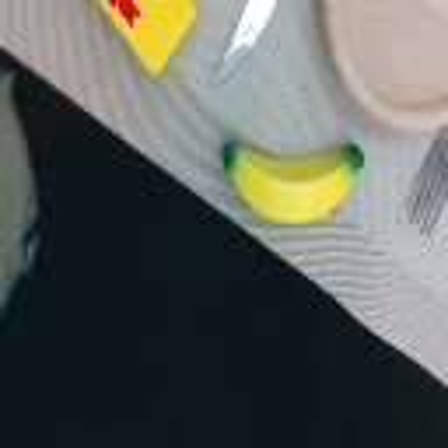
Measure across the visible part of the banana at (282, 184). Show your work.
Real span ≈ 7.3 cm
Edge pixels: (235, 183), (347, 186)
Apparent span = √((347 - 235)² + (186 - 183)²) = 112 px
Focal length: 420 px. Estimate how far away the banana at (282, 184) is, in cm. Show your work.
Depth = focal length × real span / apparent span = 420 × 7.3 / 112 = 27.4 cm
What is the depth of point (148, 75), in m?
0.267
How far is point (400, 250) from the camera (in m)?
0.306
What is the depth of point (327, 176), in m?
0.278
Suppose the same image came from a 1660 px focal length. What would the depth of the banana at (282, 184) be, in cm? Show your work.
Depth = focal length × real span / apparent span = 1660 × 7.3 / 112 = 108.2 cm
